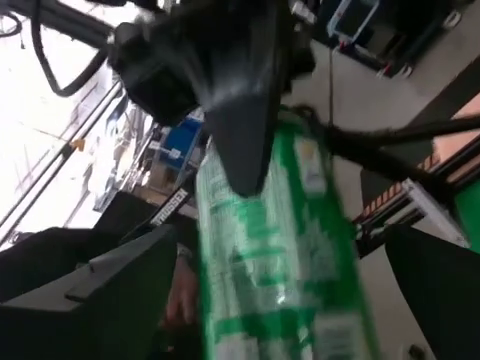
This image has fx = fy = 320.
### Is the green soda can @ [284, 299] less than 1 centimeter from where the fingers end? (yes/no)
No.

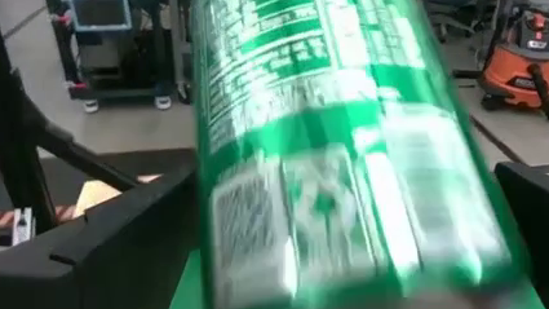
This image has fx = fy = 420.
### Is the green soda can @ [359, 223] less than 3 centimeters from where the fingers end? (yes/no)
No.

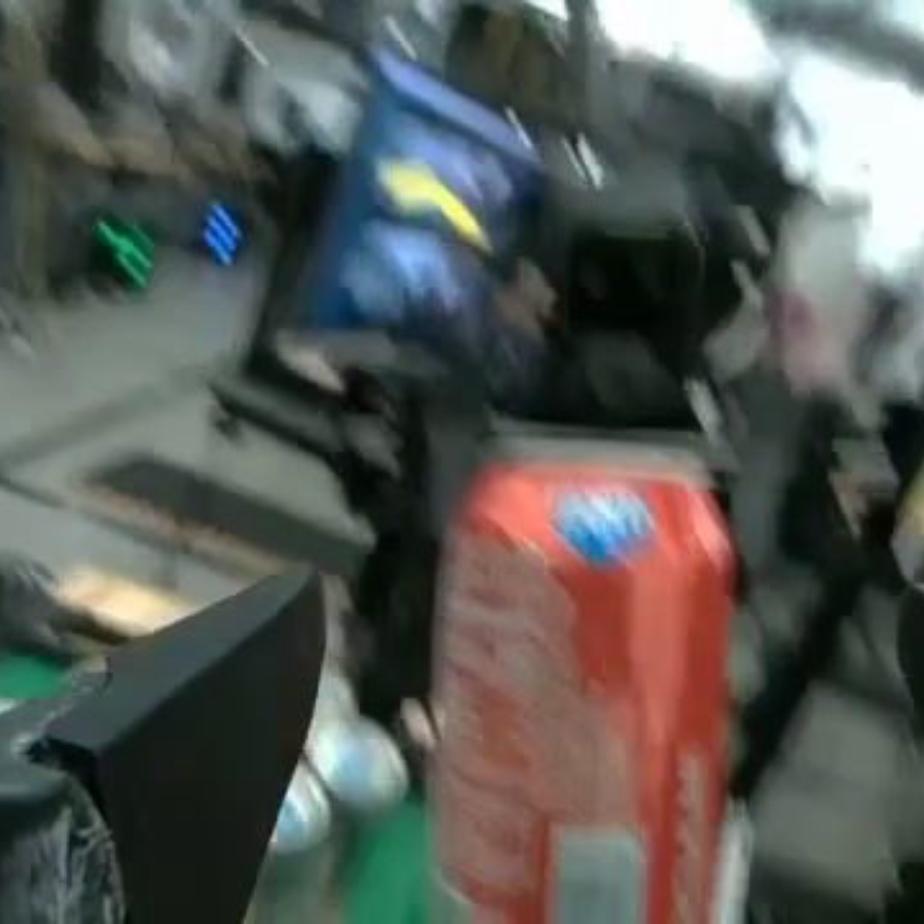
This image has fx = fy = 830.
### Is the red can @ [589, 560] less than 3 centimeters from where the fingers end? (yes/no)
No.

